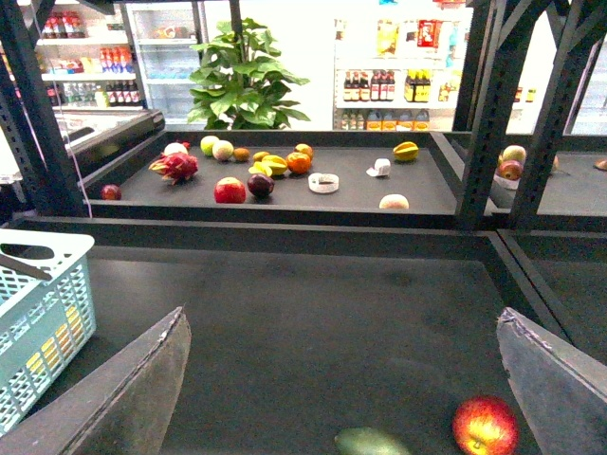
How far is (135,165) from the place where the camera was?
1.36 m

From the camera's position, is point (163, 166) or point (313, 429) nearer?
point (313, 429)

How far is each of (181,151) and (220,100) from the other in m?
1.02

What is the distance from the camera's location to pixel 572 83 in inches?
28.11

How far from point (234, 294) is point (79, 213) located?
1.741 feet

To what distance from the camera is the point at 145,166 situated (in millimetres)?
1431

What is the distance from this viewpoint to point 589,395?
7.0cm

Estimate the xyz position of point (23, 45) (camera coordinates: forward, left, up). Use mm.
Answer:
(814, 610, 407)

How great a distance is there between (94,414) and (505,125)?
856mm

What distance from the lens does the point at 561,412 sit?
0.253 ft

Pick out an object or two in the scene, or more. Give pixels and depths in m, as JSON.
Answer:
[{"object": "red apple", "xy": [486, 427], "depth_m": 0.472}]

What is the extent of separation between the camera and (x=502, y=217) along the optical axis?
909 millimetres

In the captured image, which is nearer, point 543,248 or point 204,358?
point 204,358

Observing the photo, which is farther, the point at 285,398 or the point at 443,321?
the point at 443,321

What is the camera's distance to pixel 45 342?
549mm

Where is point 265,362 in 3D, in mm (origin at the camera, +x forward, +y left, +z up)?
(641, 66, -222)

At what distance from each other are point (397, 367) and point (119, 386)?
61.7 cm

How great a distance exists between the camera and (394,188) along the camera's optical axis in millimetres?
1210
